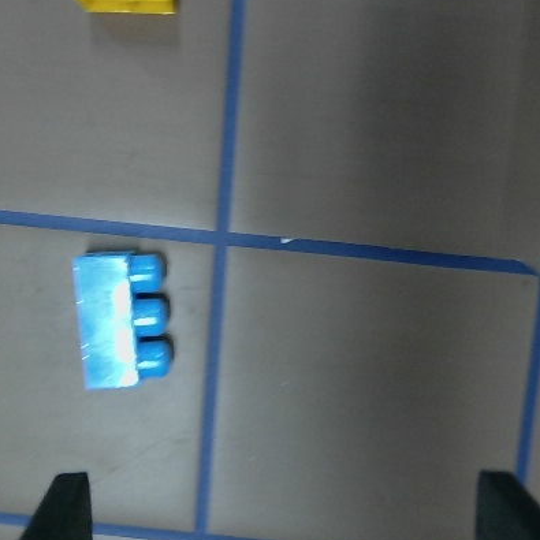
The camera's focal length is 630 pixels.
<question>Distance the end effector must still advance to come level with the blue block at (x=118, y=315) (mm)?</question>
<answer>That'd be 279 millimetres.</answer>
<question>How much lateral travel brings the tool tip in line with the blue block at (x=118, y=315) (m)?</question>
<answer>Around 0.098 metres left.</answer>
